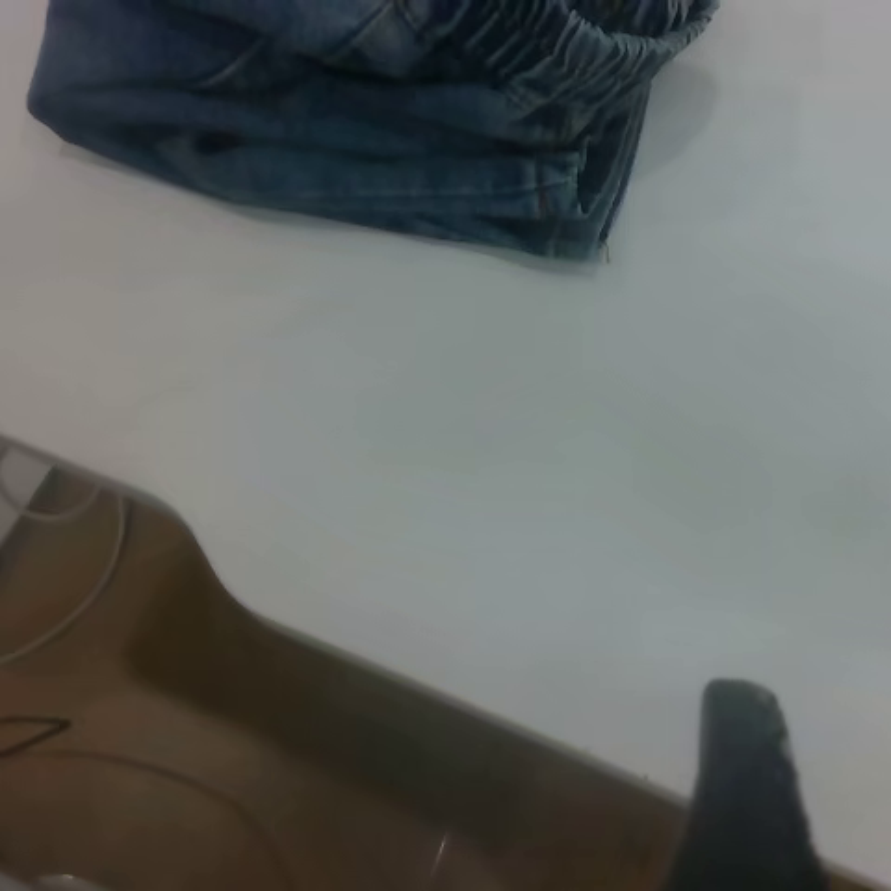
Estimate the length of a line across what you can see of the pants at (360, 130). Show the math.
Physical size ≈ 25.2 cm
Edge pixels: (52, 130), (641, 130)
Size in pixels = 641 - 52 = 589 px
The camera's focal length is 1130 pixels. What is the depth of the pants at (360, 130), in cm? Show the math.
Depth = focal length * physical size / size in pixels = 1130 * 25.2 / 589 = 48.3 cm
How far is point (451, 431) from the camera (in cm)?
43.6
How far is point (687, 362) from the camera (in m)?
0.45
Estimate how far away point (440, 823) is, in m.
1.15
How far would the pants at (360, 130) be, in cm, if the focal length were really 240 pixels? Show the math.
Depth = focal length * physical size / size in pixels = 240 * 25.2 / 589 = 10.3 cm
